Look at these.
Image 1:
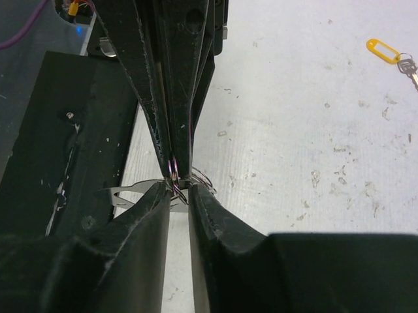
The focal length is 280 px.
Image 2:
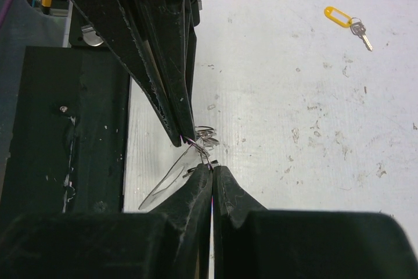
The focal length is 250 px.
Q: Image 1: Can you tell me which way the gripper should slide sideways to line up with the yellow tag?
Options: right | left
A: right
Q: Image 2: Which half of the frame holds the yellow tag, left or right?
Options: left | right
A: right
